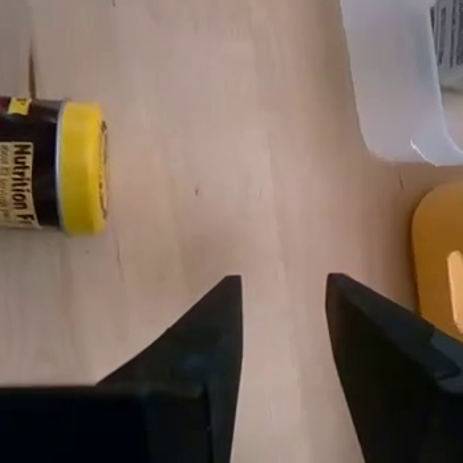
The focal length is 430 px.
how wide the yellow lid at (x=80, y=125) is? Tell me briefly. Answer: roughly 1.5 cm
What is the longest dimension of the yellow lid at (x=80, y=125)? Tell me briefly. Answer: 4.4 cm, roughly.
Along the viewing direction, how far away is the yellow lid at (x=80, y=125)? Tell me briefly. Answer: Depth: 14.2 cm.
